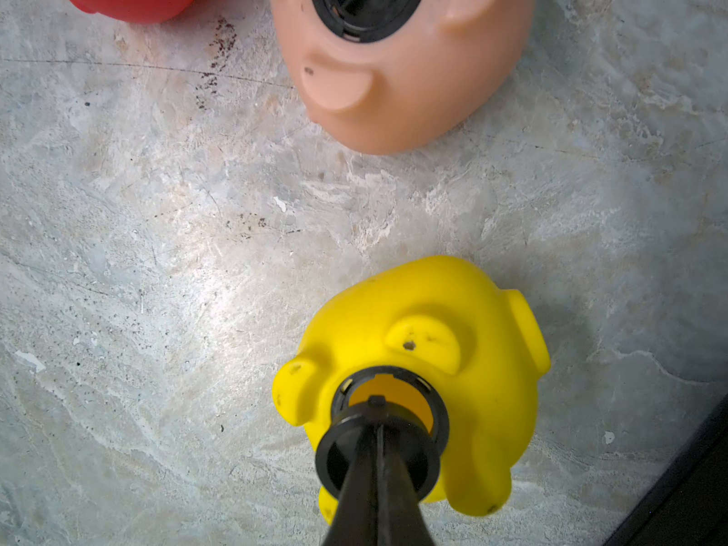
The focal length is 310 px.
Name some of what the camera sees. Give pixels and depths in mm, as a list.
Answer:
- round black plug (339,454): 93 mm
- yellow pig (485,379): 119 mm

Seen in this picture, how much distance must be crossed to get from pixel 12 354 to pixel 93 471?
97 mm

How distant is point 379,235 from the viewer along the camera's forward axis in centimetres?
21.1

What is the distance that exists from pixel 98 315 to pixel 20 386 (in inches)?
3.02

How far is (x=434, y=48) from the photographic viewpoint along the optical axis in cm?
11.2

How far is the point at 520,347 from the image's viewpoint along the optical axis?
5.17 inches

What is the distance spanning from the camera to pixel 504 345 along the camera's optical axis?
12.4 centimetres

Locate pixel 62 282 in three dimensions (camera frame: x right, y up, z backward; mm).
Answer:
(-211, -6, -221)

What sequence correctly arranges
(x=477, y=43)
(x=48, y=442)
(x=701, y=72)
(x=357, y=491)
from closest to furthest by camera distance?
1. (x=357, y=491)
2. (x=477, y=43)
3. (x=701, y=72)
4. (x=48, y=442)

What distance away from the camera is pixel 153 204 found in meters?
0.214

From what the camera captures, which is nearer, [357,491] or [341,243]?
[357,491]

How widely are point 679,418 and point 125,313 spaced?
0.404m

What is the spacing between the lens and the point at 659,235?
0.207 meters

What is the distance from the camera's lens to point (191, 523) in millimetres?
235

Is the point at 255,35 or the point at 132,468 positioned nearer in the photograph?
the point at 255,35

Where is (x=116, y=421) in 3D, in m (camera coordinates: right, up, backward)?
(-0.180, -0.100, -0.229)

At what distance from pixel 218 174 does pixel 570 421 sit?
29.8 centimetres

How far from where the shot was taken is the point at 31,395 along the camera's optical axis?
229 millimetres
